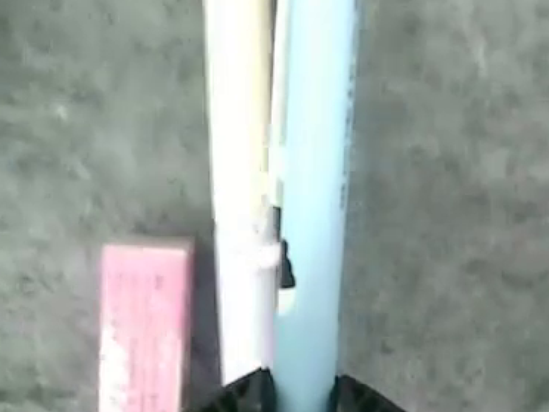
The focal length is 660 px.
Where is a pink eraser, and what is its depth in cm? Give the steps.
Position in the image: (146, 275)
Edges: (98, 358), (187, 361)
Size in the image = √((187 - 98)² + (361 - 358)²) = 89 px
Real size ≈ 1.8 cm
Distance = focal length × real size / size in the image = 660 × 1.8 / 89 = 13.3 cm
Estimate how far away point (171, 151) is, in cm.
13.8
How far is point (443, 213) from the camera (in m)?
0.140
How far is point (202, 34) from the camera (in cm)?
13.3
